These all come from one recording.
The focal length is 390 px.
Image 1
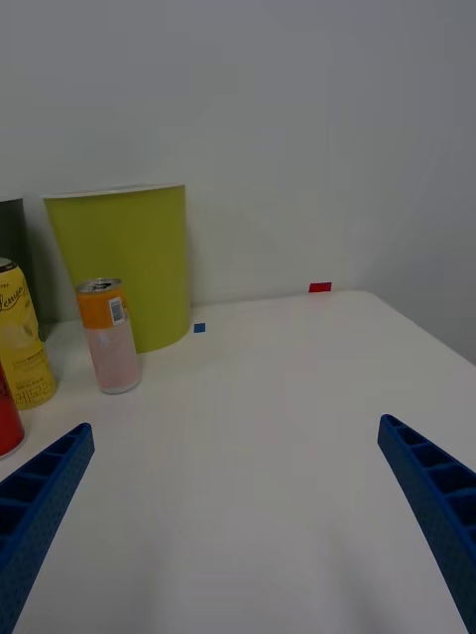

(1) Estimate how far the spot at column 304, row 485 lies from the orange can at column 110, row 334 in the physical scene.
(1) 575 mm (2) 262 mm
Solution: 2
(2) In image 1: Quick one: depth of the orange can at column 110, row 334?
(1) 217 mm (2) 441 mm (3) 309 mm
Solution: 2
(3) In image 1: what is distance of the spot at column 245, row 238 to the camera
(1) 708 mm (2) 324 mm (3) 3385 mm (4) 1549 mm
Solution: 1
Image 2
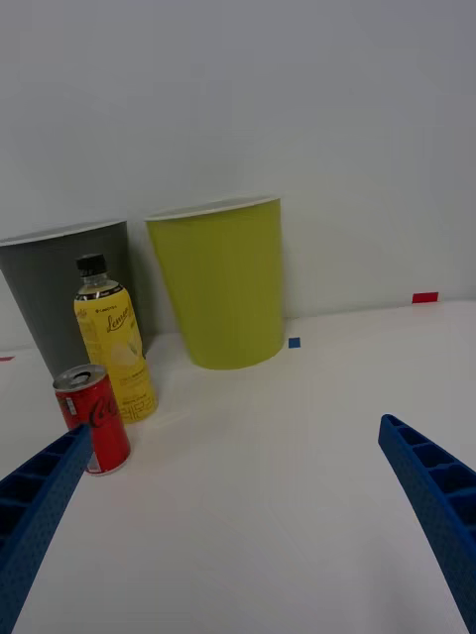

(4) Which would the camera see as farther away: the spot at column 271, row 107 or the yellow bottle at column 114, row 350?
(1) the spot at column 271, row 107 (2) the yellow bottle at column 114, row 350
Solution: 1
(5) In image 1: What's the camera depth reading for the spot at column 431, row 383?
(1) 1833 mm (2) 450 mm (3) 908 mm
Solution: 2
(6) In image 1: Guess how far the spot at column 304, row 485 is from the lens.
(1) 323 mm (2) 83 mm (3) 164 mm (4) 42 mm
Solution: 1
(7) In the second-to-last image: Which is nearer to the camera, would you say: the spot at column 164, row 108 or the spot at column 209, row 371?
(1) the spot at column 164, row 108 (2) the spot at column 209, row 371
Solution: 2
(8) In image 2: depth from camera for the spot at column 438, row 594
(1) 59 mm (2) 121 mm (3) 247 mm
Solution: 3
